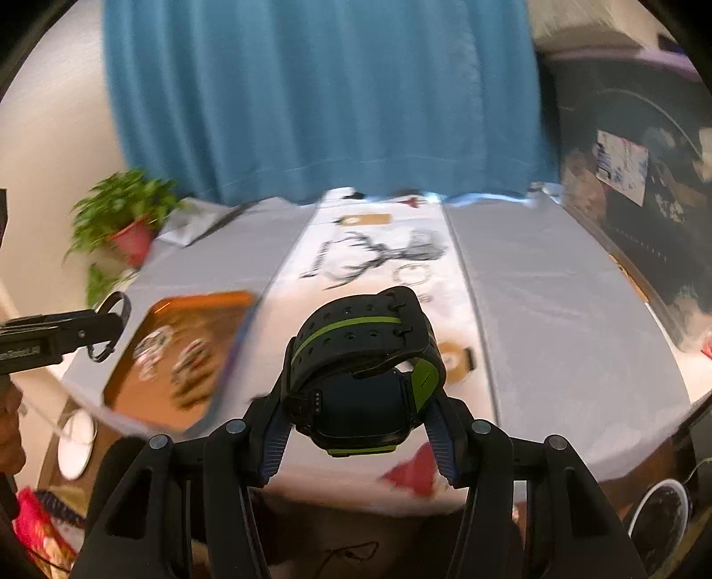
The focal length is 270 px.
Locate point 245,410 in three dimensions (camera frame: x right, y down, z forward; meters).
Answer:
(-0.125, 0.122, 0.274)

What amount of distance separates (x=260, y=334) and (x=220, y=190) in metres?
0.566

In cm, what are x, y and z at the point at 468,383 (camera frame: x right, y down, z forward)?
(11.8, 8.7, 26.4)

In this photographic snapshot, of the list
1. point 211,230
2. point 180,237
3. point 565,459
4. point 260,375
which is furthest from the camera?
point 211,230

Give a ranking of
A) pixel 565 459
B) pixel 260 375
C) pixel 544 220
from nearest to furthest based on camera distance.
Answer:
pixel 565 459 < pixel 260 375 < pixel 544 220

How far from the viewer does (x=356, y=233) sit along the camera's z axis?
55.4 cm

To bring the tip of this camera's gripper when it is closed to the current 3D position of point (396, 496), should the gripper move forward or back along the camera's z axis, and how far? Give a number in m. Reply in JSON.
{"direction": "forward", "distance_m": 0.065}

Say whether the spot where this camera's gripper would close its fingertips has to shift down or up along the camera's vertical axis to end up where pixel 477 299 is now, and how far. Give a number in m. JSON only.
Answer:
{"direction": "up", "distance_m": 0.040}

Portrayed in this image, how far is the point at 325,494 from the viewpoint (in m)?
0.202

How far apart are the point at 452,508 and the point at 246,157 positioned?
2.838 feet

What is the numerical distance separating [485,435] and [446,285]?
13.39 inches

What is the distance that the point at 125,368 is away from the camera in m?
0.337

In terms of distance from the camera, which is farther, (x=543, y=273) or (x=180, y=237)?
(x=180, y=237)

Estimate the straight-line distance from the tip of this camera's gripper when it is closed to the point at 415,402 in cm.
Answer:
3.8

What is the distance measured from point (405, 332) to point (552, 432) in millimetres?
246

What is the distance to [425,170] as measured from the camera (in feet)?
1.952

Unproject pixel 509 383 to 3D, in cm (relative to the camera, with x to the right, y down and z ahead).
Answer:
(16.5, 8.8, 25.3)

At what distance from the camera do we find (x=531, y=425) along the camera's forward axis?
8.34 inches

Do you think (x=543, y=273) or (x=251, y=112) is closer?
(x=543, y=273)

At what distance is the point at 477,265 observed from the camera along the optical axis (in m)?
0.417

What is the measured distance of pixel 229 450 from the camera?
0.064 meters

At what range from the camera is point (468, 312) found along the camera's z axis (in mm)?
342

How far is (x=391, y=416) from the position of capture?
0.103 metres

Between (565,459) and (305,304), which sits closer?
(565,459)

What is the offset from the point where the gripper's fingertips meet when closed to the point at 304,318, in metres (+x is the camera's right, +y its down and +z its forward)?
(-0.074, -0.013, 0.249)

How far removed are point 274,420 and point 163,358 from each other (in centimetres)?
39.0

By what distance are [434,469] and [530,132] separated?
0.703m
